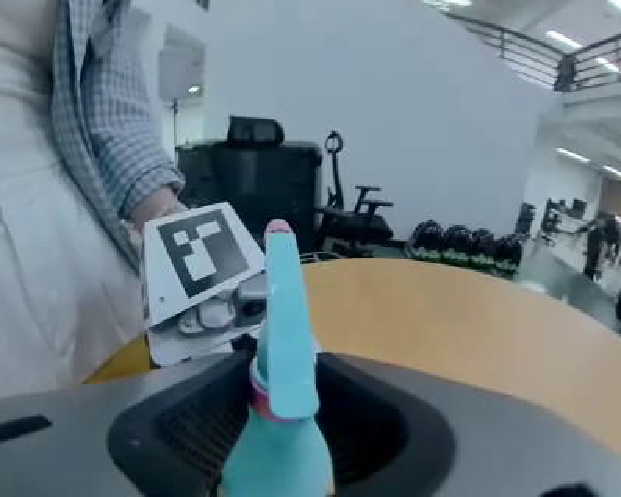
<question>Is point 132,221 nearer to the point the photo was taken from than point 246,97?</question>
<answer>yes</answer>
<question>Compare the depth of point 465,294 and point 326,341. Which is farther?</question>
<answer>Checking point 465,294 against point 326,341, the farther from the camera turns out to be point 465,294.</answer>
<question>What depth would a depth sensor at the camera report for point 351,233? Round it.</question>
<answer>Point 351,233 sits 77in from the camera.</answer>
